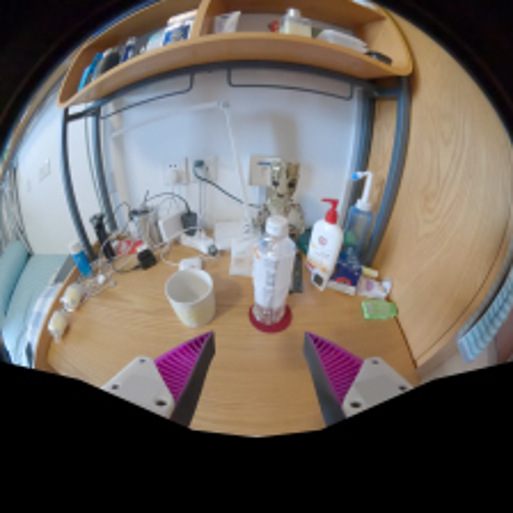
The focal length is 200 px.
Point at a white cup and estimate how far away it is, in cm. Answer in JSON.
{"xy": [188, 291], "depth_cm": 38.6}
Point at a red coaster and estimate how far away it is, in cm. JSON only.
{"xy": [287, 317], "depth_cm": 38.0}
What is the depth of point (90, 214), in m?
0.600
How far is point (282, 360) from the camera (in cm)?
30.8
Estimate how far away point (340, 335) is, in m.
0.343
